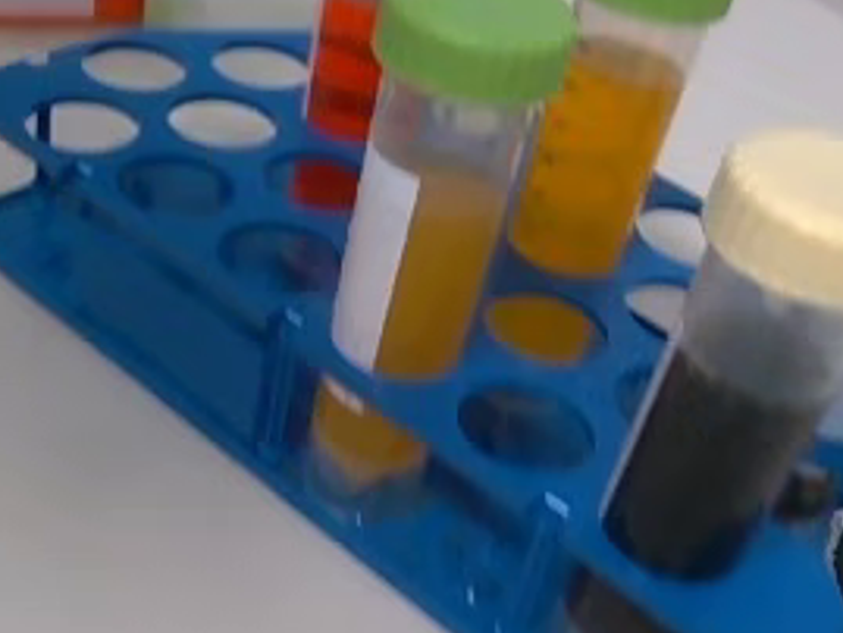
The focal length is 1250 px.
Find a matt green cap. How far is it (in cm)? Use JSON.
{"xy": [471, 29], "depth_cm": 21.6}
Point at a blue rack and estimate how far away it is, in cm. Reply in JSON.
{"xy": [164, 242], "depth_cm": 27.9}
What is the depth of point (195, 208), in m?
0.30
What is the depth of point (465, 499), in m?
0.28
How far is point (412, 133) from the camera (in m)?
0.23
